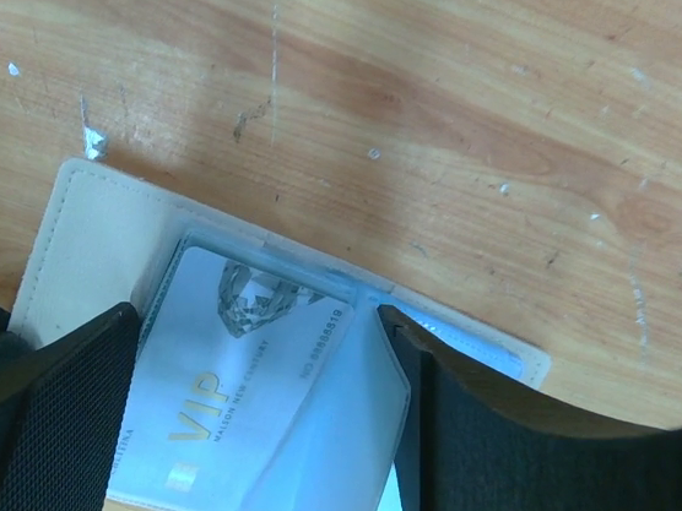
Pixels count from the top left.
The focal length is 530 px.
- Should the operator aim the camera further right or left to push the holder located at (92,239) out of the frame sooner?
= right
- If the wrist turned the camera away from the white credit card located at (237,370), would it be turning right or left?
= right
- Right or left: which direction should I push the holder located at (92,239) to widen its gap from the photo's centre line?
= left
